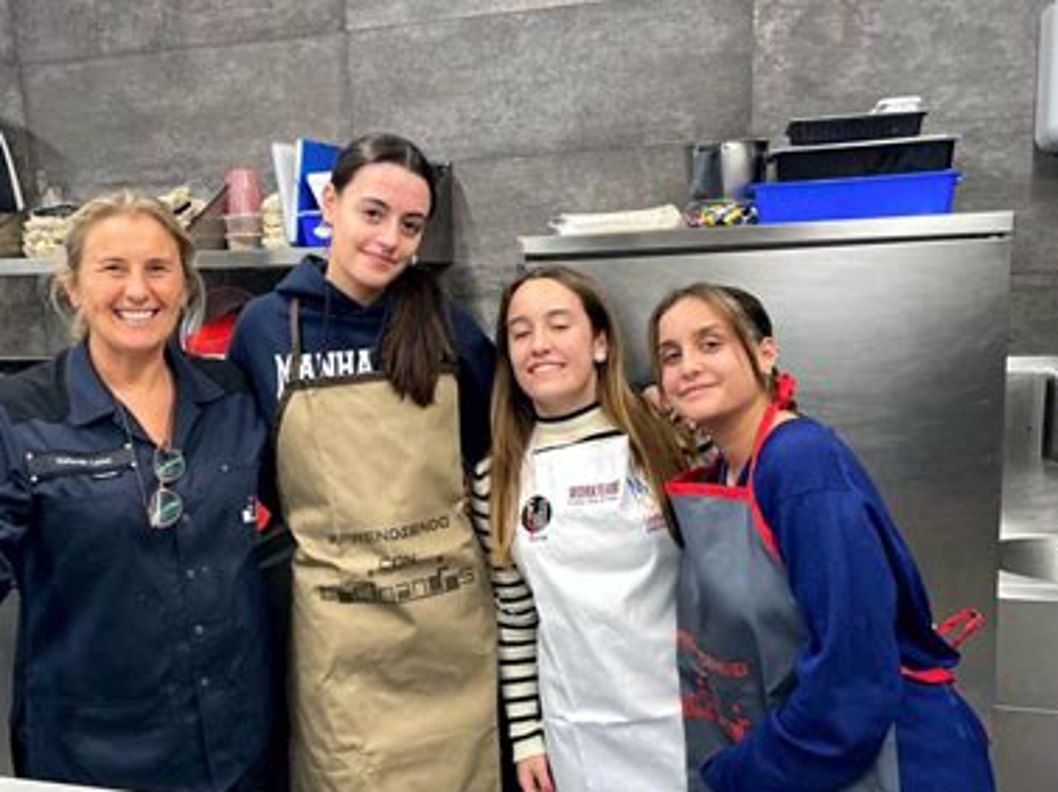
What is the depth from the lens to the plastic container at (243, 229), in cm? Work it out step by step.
Edges: (225, 231), (262, 231)
Physical size parallel to the image plane ≈ 9.9 cm
Size in pixels = 262 - 225 = 37 px
Focal length ≈ 1070 px
Depth = focal length × physical size / size in pixels = 1070 × 9.9 / 37 = 286.3 cm
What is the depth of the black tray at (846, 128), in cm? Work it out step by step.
Edges: (784, 134), (923, 122)
Physical size parallel to the image plane ≈ 27.3 cm
Size in pixels = √((923 - 784)² + (134 - 122)²) = 140 px
Depth = focal length × physical size / size in pixels = 1070 × 27.3 / 140 = 208.7 cm
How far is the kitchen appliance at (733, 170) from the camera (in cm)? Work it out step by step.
Edges: (688, 169), (764, 169)
Physical size parallel to the image plane ≈ 17.1 cm
Size in pixels = 764 - 688 = 76 px
Depth = focal length × physical size / size in pixels = 1070 × 17.1 / 76 = 240.8 cm
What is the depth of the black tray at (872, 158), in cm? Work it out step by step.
Edges: (766, 165), (955, 151)
Physical size parallel to the image plane ≈ 36.9 cm
Size in pixels = √((955 - 766)² + (165 - 151)²) = 190 px
Depth = focal length × physical size / size in pixels = 1070 × 36.9 / 190 = 207.8 cm
